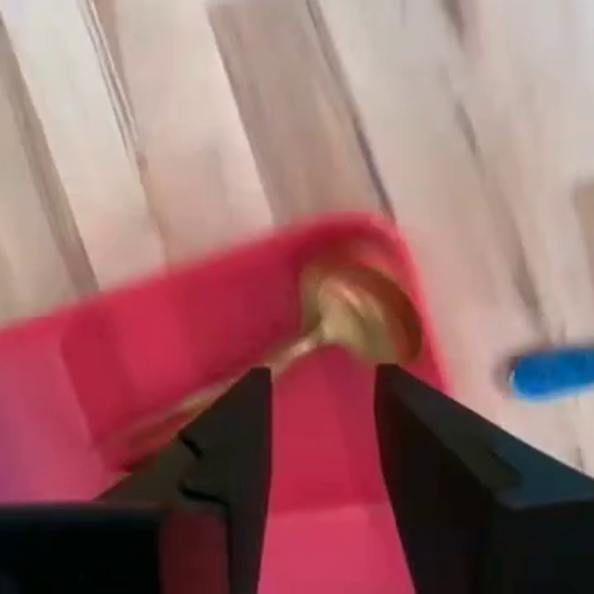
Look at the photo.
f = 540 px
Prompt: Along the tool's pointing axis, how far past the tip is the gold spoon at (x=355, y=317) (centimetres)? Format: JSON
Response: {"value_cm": 8.5}

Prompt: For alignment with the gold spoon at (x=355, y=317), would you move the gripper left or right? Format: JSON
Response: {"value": "right"}

